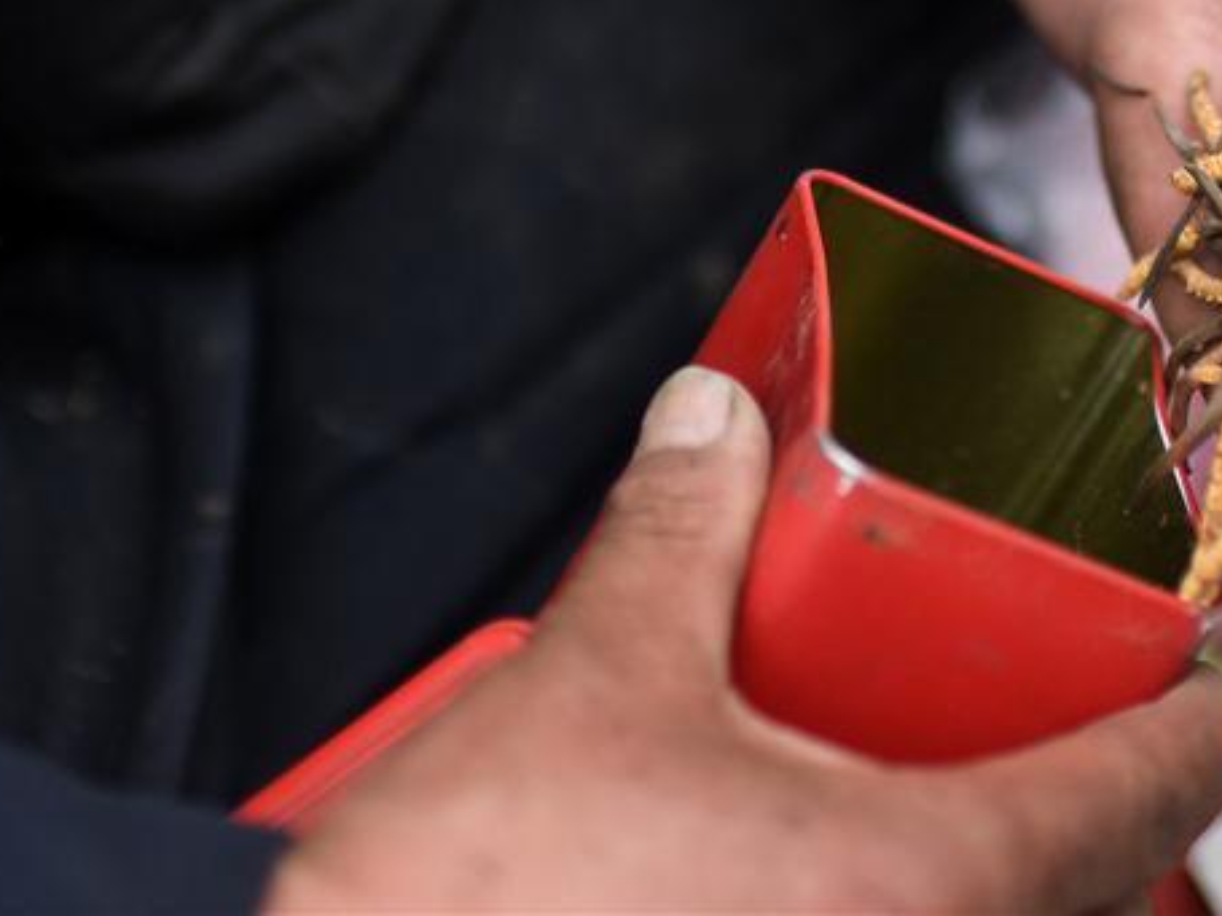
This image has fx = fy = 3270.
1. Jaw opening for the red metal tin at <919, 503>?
0.081 m
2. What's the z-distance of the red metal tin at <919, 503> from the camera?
0.424 m
